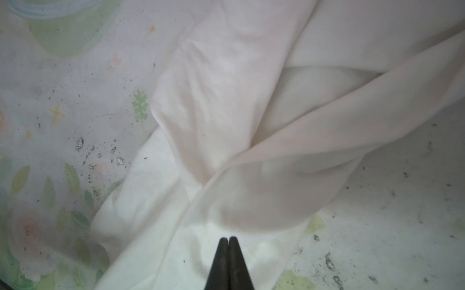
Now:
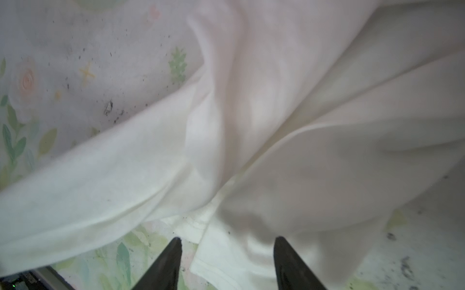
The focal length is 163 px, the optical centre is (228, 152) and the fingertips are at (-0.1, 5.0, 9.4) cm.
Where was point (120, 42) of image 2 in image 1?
[88, 84]
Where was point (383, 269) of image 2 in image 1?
[313, 264]
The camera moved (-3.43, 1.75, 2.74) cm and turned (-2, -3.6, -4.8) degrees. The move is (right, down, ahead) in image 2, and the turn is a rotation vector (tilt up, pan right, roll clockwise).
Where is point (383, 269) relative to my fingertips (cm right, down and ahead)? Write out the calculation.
In image 1: (313, 264)
Lens distortion: small
Corrected for the turn = (313, 264) rotated by (2, 3.6, 4.8) degrees = (315, 266)
Disparity in x = 315 - 383 = -68 px
Pixels from centre = 315 - 228 = 87 px
Depth = (focal length * move right - pixels from centre * move ahead) / disparity = (163 * (-3.43) - 87 * 2.74) / (-68) = (-559.09 - 238.38) / (-68) = -797.47 / (-68) = 11.7 cm
Right of the camera: about 11.2 cm
Down from the camera: about 7.9 cm
From the fingertips = (right, down, depth) - fingertips = (11.2, 7.9, 11.7) - (-0.1, 5.0, 9.4) = (11.3, 2.9, 2.3) cm
Between the fingers? no
